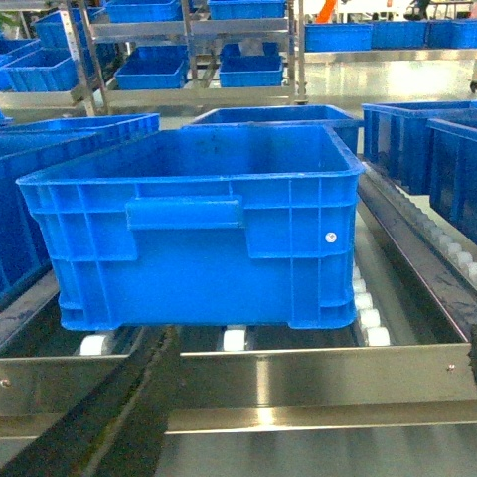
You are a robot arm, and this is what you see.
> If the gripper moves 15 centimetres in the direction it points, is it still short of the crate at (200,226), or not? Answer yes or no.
yes
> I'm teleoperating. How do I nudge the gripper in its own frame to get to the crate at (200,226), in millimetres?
84 millimetres to the left, 88 millimetres down, 231 millimetres forward
